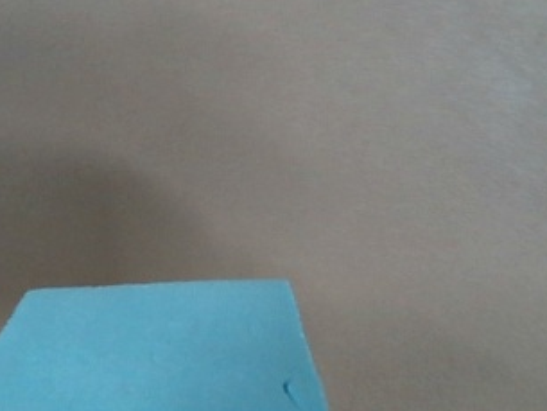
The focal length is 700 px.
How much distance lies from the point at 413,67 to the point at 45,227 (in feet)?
0.48

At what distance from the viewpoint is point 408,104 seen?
9.72 inches

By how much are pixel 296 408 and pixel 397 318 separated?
0.546 ft

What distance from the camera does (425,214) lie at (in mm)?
255

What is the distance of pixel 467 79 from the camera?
24.5 cm

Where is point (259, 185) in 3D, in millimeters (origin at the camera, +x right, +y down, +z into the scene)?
(-6, -7, 254)

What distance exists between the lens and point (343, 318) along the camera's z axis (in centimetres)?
26.4

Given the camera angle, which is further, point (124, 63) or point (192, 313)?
point (124, 63)

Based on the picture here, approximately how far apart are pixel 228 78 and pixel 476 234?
10.4 centimetres

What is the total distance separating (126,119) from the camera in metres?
0.25

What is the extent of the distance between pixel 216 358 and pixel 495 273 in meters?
0.17

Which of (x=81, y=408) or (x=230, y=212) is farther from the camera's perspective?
(x=230, y=212)

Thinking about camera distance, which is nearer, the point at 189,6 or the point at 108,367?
the point at 108,367

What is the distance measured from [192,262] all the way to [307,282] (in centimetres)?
4.4

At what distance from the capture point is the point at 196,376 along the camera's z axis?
11.2 cm

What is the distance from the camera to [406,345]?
26.6 cm

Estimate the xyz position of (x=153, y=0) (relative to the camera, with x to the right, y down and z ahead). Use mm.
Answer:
(-42, -72, 240)

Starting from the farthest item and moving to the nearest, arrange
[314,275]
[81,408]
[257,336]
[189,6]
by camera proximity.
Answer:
[314,275]
[189,6]
[257,336]
[81,408]

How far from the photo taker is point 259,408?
0.337 ft

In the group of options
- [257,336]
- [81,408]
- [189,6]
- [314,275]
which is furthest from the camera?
[314,275]

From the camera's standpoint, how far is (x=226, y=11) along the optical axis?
24.1cm

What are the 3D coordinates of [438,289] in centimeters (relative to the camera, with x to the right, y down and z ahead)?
(6.0, 3.1, 26.1)

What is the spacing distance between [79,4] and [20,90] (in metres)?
0.04
